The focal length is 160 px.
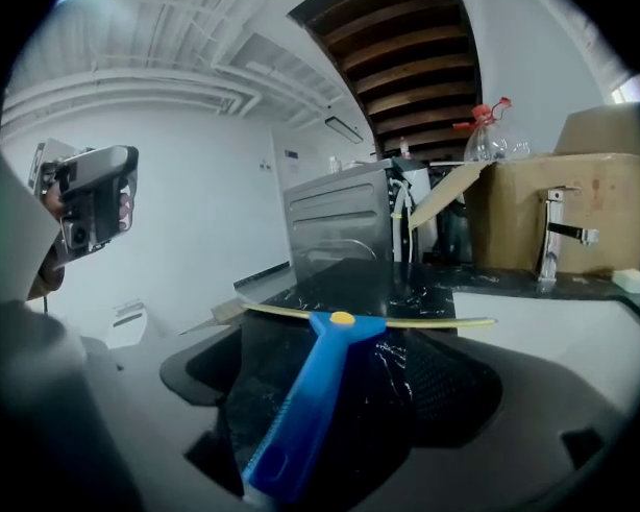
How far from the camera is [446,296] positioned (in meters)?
0.203

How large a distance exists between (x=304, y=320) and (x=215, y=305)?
6.291 ft

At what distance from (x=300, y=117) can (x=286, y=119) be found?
283 millimetres

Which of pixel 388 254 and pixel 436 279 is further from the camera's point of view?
pixel 388 254

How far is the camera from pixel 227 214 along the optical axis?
5.511 ft

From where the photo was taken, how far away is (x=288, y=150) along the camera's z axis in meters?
2.325

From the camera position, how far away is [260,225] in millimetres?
2058

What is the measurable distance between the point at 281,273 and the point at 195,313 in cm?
121.4

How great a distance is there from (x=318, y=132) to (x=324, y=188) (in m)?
3.292

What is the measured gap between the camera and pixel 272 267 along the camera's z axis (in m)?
2.279

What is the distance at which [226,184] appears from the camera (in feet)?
5.324

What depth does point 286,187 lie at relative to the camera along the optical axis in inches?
93.26

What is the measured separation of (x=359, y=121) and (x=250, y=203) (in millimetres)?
2885

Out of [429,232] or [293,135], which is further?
[293,135]

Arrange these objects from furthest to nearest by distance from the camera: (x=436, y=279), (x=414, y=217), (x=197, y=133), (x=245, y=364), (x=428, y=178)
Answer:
(x=197, y=133), (x=428, y=178), (x=414, y=217), (x=436, y=279), (x=245, y=364)

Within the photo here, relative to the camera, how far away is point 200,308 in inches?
57.67

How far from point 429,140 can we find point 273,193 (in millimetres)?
2224

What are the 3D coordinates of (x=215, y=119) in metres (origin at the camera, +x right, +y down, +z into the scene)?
(-1.293, -1.688, 1.332)

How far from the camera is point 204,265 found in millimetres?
1506

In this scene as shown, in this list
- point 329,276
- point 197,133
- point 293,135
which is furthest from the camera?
point 293,135

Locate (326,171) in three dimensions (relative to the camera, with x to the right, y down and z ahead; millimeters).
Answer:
(154, -1849, 3183)

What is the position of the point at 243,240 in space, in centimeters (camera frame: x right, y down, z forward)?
(-97.9, -19.7, 188.0)
